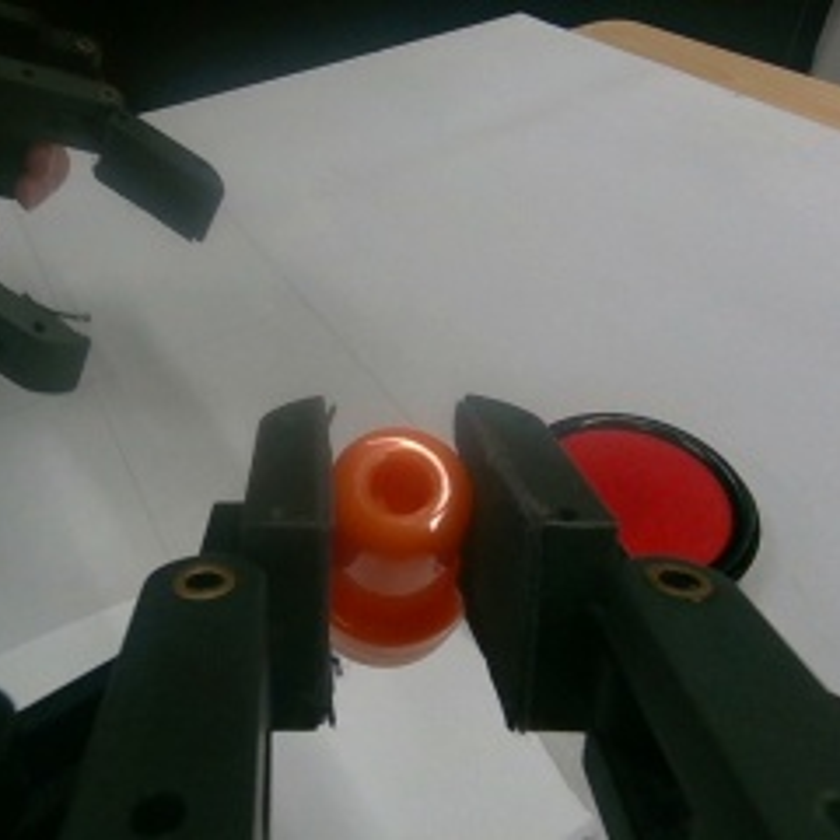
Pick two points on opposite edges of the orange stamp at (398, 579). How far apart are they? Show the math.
Physical size ≈ 3.1 cm
Endpoints: (396, 664), (404, 429)
Size in pixels = √((404 - 396)² + (664 - 429)²) = 235 px
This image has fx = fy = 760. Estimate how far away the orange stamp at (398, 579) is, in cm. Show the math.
Depth = focal length × physical size / size in pixels = 760 × 3.1 / 235 = 10.0 cm
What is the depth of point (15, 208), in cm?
40.0
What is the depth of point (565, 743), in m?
0.177
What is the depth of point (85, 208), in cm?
39.2
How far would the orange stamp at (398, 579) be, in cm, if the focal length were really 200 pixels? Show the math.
Depth = focal length × physical size / size in pixels = 200 × 3.1 / 235 = 2.6 cm
